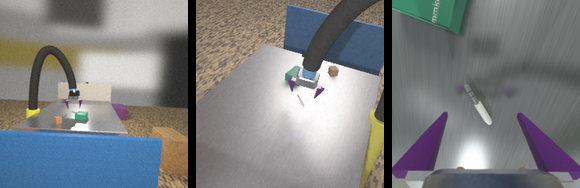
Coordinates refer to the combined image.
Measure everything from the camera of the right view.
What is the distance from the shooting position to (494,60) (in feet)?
0.444

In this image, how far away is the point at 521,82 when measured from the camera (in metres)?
0.146

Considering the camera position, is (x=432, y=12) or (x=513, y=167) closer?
(x=432, y=12)

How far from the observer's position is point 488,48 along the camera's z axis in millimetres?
130

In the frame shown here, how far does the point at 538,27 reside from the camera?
0.124 meters

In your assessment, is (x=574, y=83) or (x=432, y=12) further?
(x=574, y=83)

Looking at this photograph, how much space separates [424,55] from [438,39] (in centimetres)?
2.7

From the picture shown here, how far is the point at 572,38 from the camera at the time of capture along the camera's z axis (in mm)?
129

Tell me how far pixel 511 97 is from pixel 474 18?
0.104 metres

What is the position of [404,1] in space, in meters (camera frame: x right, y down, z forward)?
(-0.066, -0.075, 0.083)

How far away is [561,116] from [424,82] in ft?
0.638

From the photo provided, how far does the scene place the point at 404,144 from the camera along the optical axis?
0.186m

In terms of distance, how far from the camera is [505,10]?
0.117 m

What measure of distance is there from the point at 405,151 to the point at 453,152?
0.307ft

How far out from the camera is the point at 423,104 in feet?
0.514

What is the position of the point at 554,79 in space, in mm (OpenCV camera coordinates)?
(82, -18, 146)
